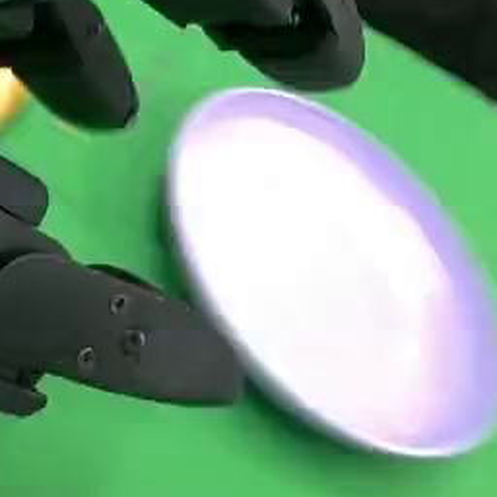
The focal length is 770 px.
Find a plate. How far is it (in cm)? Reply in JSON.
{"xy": [360, 299], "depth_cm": 37.4}
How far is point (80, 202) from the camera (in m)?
0.316
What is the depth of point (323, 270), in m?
0.373
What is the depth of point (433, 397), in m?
0.351
